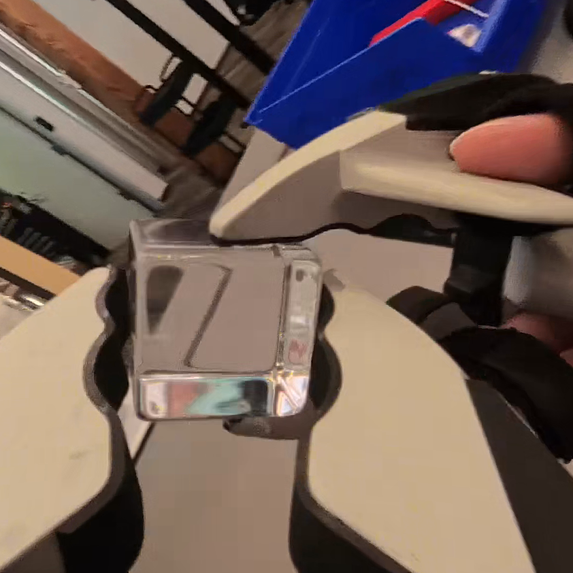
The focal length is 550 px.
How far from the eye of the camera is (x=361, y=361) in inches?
3.91

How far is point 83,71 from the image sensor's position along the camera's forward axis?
299.0 cm

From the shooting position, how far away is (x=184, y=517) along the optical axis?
48.5cm

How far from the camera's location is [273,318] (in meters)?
0.12

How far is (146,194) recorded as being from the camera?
4.52m

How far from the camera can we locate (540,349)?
0.15 m

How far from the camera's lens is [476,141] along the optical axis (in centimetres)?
12.8
